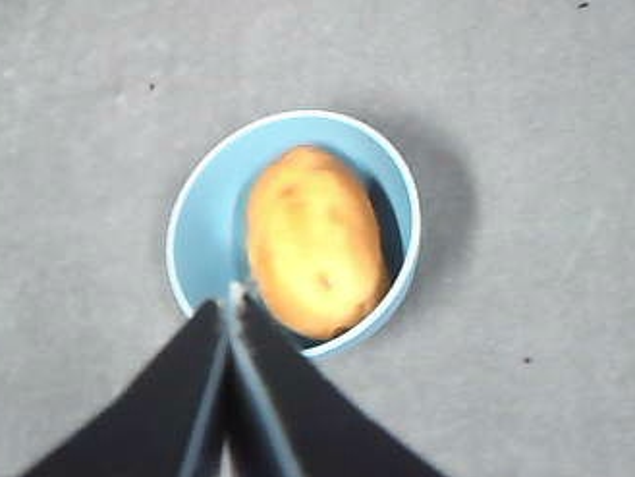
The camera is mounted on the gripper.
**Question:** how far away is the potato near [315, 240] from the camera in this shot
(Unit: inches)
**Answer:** 15.1 in

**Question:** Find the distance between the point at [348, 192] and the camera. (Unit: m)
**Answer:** 0.395 m

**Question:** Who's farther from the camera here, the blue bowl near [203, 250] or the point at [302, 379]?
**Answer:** the blue bowl near [203, 250]

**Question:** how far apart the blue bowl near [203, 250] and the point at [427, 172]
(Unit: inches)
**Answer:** 4.7 in

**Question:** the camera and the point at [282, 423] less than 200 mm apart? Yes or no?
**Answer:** yes

